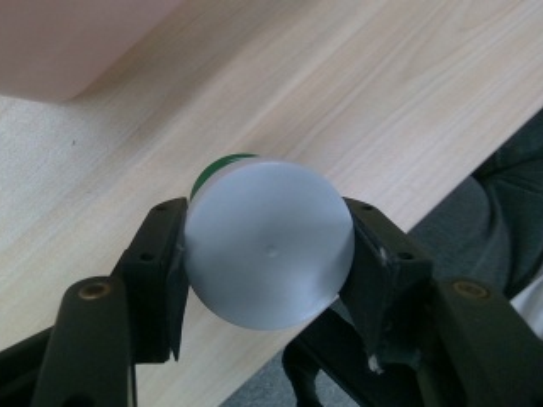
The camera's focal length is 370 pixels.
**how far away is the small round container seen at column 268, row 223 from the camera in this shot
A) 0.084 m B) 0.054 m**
A

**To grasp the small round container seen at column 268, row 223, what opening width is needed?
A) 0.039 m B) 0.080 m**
A

